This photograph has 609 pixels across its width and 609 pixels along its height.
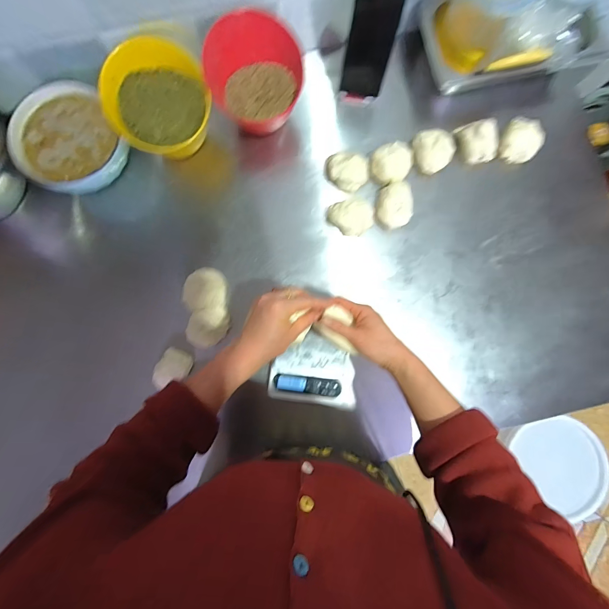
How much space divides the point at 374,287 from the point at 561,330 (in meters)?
0.348

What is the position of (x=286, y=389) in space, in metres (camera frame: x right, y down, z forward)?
(-0.031, 0.146, 0.530)

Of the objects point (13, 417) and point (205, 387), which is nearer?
point (205, 387)

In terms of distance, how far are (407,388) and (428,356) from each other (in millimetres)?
201

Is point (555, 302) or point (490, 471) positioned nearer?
point (490, 471)

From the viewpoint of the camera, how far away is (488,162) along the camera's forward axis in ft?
1.914

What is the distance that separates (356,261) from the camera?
0.603 meters

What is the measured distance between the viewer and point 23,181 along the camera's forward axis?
56.0cm

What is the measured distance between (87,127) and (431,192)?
0.634 meters

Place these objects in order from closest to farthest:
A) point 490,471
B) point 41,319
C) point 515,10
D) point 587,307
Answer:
point 490,471, point 515,10, point 587,307, point 41,319

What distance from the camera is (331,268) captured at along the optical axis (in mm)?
600

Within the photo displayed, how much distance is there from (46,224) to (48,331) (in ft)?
0.742

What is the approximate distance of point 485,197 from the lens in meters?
0.598

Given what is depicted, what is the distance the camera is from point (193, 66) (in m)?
0.518

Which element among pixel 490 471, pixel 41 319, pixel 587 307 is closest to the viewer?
pixel 490 471

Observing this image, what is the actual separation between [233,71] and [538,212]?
0.603 metres

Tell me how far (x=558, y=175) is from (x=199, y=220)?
0.752 meters

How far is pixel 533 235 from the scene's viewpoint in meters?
0.575

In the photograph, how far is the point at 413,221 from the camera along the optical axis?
59.4cm

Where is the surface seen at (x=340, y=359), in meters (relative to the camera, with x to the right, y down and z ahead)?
(0.061, 0.095, 0.528)

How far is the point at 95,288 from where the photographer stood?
0.703 meters

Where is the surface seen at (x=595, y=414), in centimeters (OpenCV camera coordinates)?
(124.9, 47.3, 132.5)

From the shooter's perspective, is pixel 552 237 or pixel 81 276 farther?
pixel 81 276
